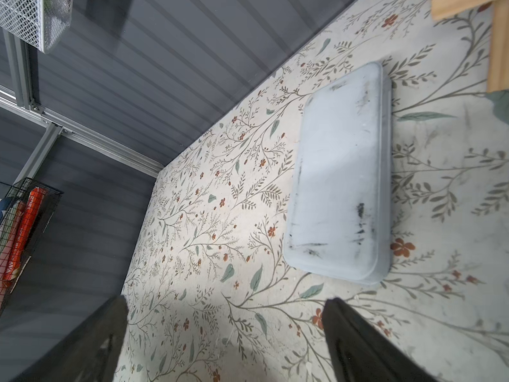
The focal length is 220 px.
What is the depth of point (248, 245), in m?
0.310
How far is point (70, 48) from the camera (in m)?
0.501
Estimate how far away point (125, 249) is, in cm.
78.1
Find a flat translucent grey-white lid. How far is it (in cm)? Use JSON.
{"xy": [341, 183], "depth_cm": 19.5}
